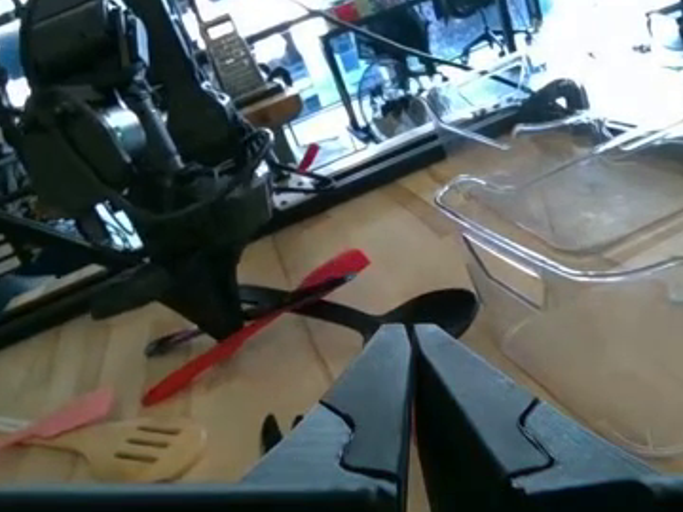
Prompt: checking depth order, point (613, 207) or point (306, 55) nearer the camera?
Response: point (613, 207)

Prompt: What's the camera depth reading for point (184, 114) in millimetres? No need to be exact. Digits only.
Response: 507

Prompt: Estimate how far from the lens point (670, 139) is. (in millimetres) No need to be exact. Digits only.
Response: 495

